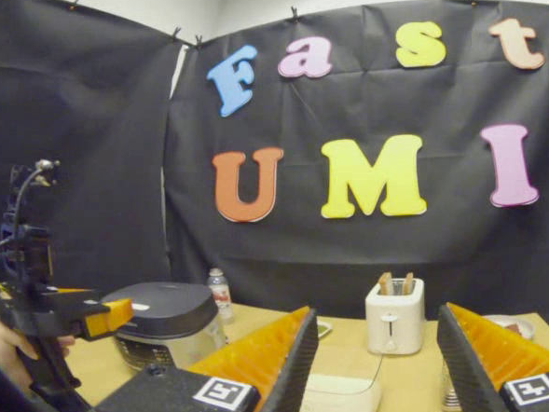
camera depth of point (213,46) = 131cm
real distance point (240,109) to point (129,114) = 54cm
point (217,146) to point (181,39) straight line = 79cm
point (217,146) distance from lens = 122cm
point (273,251) camera distance = 106cm
point (186,111) camera depth = 128cm
camera depth of point (181,39) = 134cm
depth of point (129,114) = 120cm
